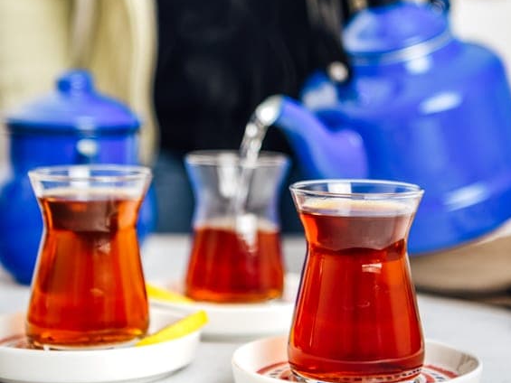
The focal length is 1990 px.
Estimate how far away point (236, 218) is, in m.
0.994
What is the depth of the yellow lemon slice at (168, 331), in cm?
87.8
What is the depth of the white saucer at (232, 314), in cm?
94.1
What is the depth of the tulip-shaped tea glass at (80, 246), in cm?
86.4
